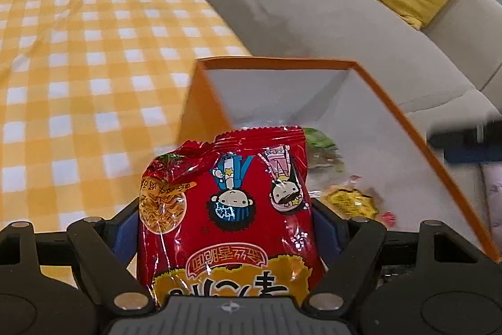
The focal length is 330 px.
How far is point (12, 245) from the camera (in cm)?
7.5
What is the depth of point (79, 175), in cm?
30.6
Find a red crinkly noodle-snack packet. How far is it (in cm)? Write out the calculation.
Location: (227, 217)
Edges: (139, 216), (311, 215)
Apparent span = sqrt((311 - 139)**2 + (216 - 215)**2) = 172 px
Actual span ~ 6.3 cm
Depth = focal length * actual span / apparent span = 330 * 6.3 / 172 = 12.1 cm
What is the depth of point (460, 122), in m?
0.623
